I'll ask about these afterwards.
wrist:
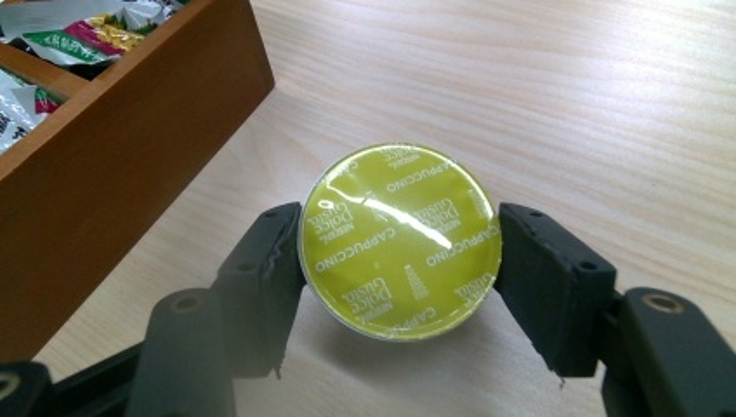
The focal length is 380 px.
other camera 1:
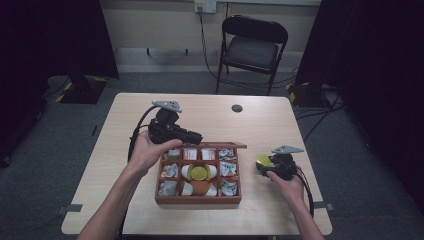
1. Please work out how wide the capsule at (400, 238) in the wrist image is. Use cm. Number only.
4.7
